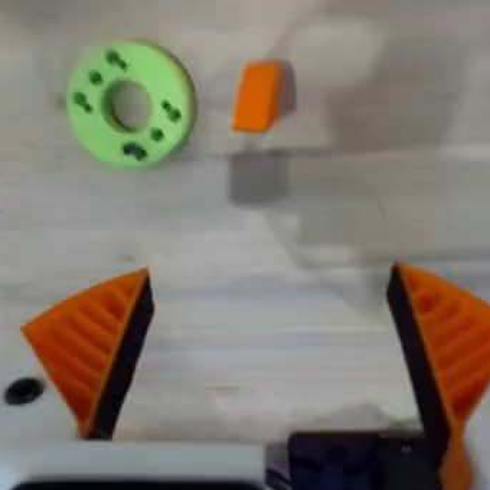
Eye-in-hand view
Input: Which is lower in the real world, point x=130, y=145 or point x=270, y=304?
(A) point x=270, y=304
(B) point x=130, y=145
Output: (A)
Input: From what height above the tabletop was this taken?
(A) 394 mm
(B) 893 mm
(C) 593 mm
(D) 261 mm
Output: (A)
